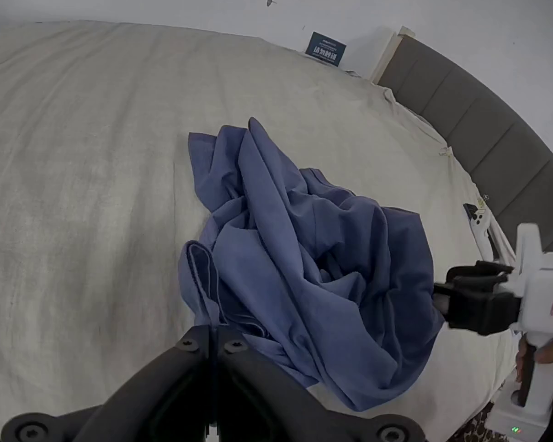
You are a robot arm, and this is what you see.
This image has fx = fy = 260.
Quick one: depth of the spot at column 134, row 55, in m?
0.40
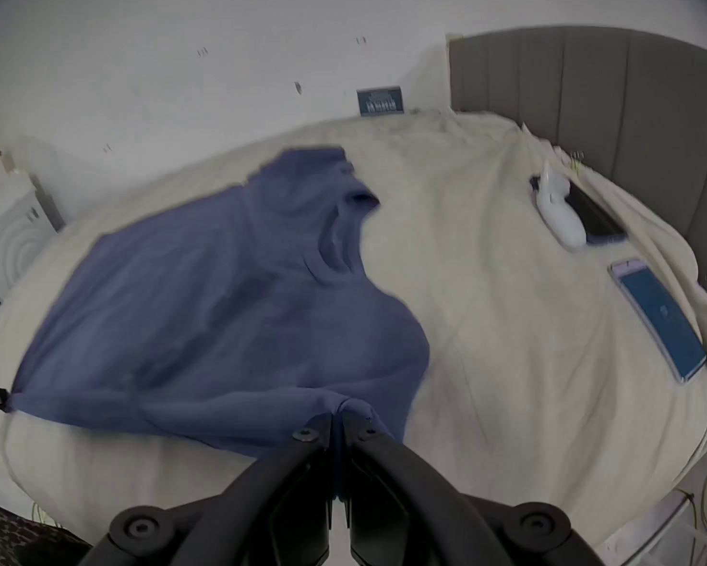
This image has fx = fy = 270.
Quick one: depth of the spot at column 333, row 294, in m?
0.23
